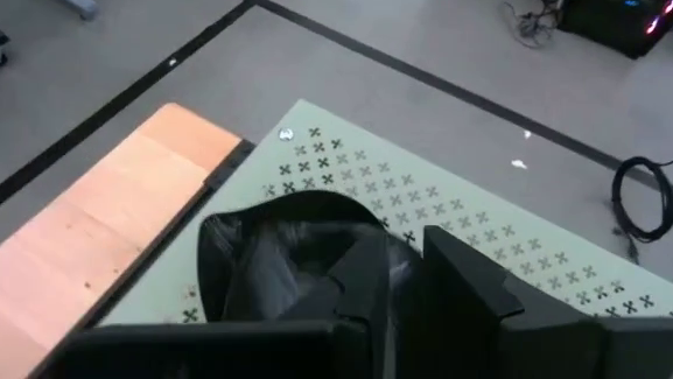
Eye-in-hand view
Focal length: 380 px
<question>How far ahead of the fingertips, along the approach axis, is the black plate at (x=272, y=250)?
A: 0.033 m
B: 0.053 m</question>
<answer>B</answer>
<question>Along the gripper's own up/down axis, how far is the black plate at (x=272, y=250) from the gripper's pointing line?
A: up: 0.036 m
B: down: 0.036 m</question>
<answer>B</answer>
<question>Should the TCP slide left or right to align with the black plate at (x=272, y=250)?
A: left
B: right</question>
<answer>A</answer>
